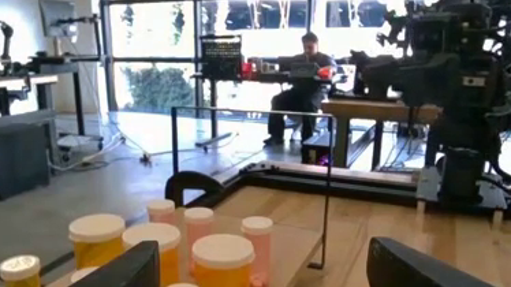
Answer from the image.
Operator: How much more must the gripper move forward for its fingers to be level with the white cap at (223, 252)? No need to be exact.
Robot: about 19 cm
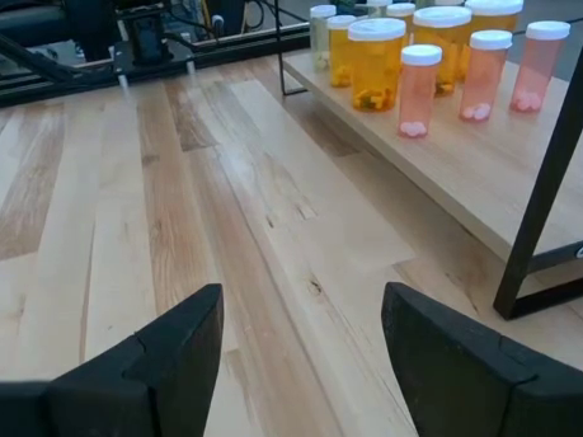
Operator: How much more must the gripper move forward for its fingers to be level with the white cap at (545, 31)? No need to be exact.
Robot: about 23 cm
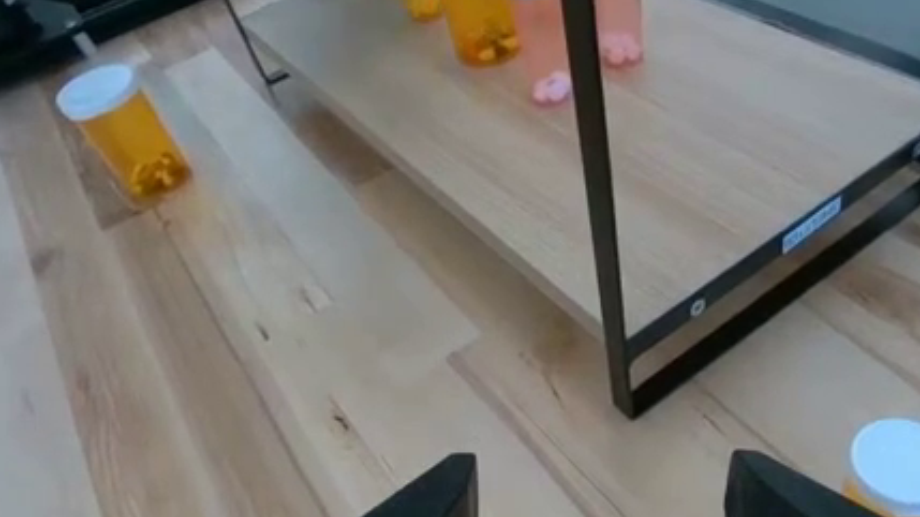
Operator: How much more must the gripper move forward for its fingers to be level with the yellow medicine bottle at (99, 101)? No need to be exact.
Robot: about 32 cm
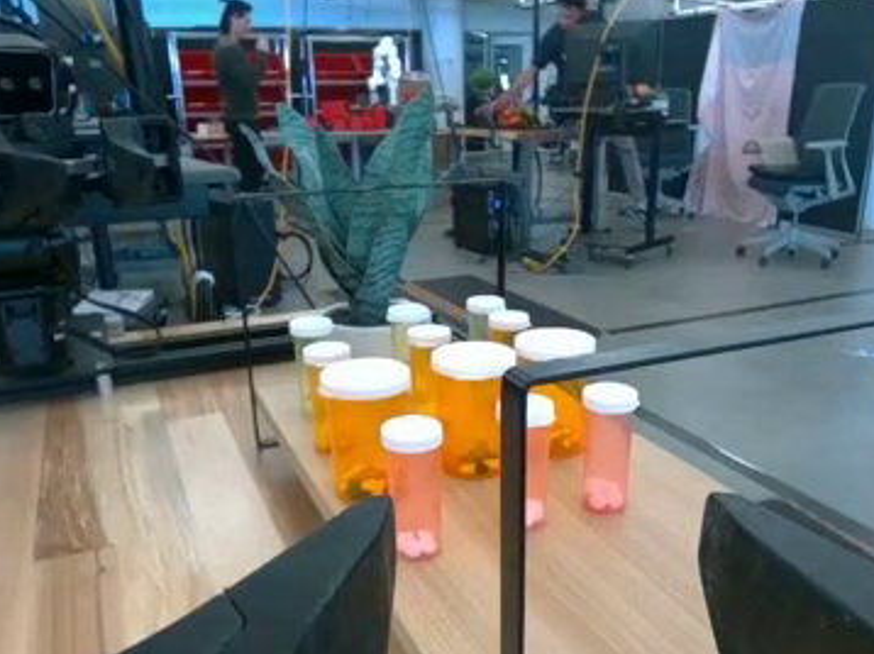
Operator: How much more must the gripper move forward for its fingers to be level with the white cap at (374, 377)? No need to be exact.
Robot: about 27 cm
